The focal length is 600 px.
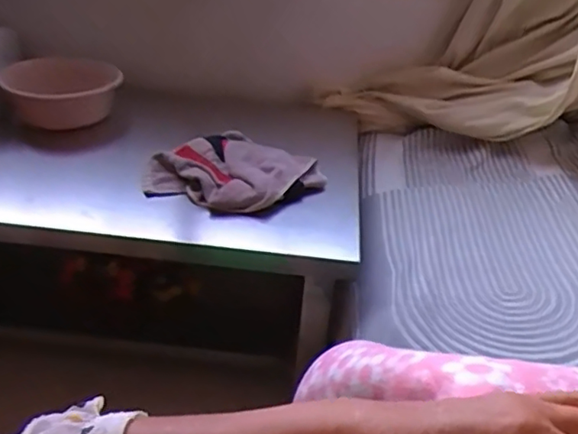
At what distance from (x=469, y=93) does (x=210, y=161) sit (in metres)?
0.668

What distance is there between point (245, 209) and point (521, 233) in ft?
1.601

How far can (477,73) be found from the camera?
4.722 ft

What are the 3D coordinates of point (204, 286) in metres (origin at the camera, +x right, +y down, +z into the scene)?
(-0.183, 0.149, 1.299)

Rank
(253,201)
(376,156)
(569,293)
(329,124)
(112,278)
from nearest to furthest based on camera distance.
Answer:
(569,293), (253,201), (112,278), (376,156), (329,124)

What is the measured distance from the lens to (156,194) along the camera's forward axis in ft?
3.399

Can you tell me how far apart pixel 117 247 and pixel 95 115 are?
488mm

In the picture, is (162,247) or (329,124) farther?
(329,124)

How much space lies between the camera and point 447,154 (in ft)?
4.369

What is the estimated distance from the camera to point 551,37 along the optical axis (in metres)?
1.358

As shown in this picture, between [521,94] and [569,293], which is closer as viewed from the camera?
[569,293]

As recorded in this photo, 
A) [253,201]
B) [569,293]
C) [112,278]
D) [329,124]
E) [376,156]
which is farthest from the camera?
[329,124]

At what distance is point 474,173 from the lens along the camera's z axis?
4.136ft

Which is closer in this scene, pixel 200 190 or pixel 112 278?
pixel 200 190

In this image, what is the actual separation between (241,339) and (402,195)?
526 mm

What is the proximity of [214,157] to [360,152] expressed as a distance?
0.407m

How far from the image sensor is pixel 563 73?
138.4 cm

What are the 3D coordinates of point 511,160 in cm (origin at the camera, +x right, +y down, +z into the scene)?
(47.8, -12.1, 129.4)

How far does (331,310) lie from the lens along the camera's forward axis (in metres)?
1.006

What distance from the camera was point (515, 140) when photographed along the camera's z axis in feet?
4.409

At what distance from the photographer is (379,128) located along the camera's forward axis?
144.1 centimetres

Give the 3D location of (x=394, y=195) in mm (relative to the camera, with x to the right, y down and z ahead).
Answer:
(208, -41, 1189)

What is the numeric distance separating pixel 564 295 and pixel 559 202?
0.299 m
